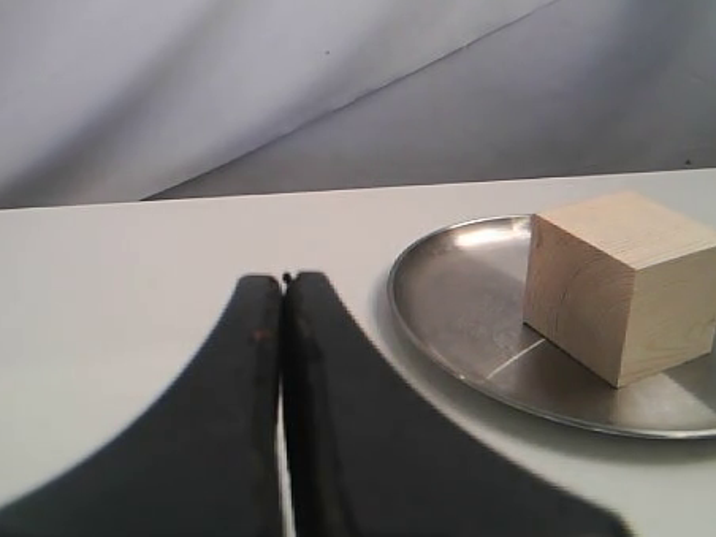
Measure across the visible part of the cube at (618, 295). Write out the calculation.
Actual span ≈ 9.2 cm
Edges: (601, 375), (641, 194)
Span in the image = sqrt((641 - 601)^2 + (375 - 194)^2) = 185 px
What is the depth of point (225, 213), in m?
0.551
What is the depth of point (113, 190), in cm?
72.8
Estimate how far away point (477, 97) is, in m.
0.754
